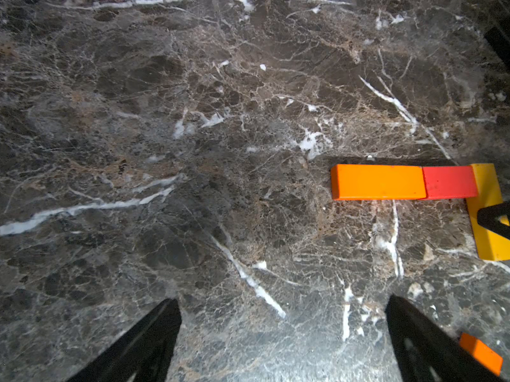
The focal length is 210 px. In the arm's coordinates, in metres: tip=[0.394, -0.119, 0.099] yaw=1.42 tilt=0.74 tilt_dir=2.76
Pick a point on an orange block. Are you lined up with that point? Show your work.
Orange block: pixel (360, 182)
Spot straight below the gripper: (259, 278)
Gap right in the picture ≈ 0.087 m
Gap up in the picture ≈ 0.075 m
Picture right, in the arm's axes = (cos(yaw), sin(yaw)) = (cos(1.42), sin(1.42)) = (0.150, 0.989)
Picture up, in the arm's axes = (-sin(yaw), cos(yaw)) = (-0.989, 0.150)
Move = gap right · picture right + gap up · picture up = 0.087 · (0.150, 0.989) + 0.075 · (-0.989, 0.150) = (-0.061, 0.097) m
New position = tip + move = (0.394, -0.119) + (-0.061, 0.097) = (0.333, -0.022) m
Length of the move = √((-0.061)² + 0.097²) = 0.115 m
Lined up (within 0.02 m)? 0.115 ≥ 0.02, so no
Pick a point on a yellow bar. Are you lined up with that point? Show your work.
Yellow bar: pixel (494, 247)
Spot straight below the gripper: (259, 278)
Gap right in the picture ≈ 0.222 m
Gap up in the picture ≈ 0.021 m
Picture right, in the arm's axes = (cos(yaw), sin(yaw)) = (cos(1.42), sin(1.42)) = (0.150, 0.989)
Picture up, in the arm's axes = (-sin(yaw), cos(yaw)) = (-0.989, 0.150)
Move = gap right · picture right + gap up · picture up = 0.222 · (0.150, 0.989) + 0.021 · (-0.989, 0.150) = (0.013, 0.223) m
New position = tip + move = (0.394, -0.119) + (0.013, 0.223) = (0.407, 0.104) m
Length of the move = √(0.013² + 0.223²) = 0.223 m
Lined up (within 0.02 m)? 0.223 ≥ 0.02, so no
